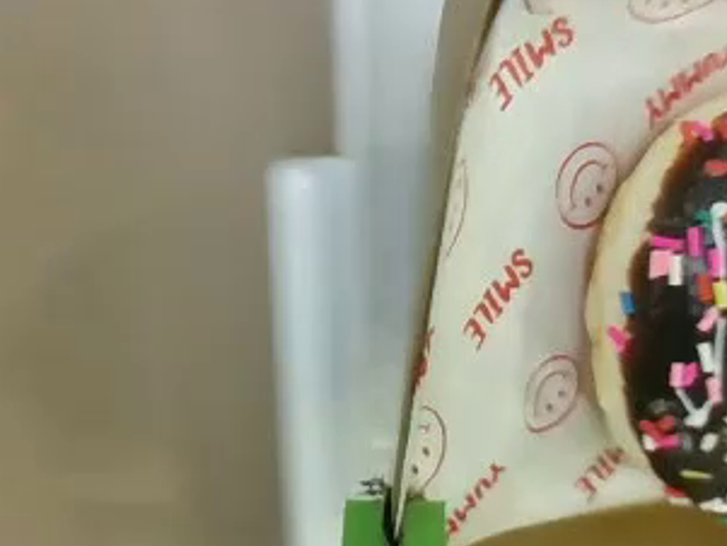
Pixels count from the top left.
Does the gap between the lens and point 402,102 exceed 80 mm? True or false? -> True.
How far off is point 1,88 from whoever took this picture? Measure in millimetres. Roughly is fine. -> 210
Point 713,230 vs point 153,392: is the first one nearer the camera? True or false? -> True.
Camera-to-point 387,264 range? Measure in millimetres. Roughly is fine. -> 206
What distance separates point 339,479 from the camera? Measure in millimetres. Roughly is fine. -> 212
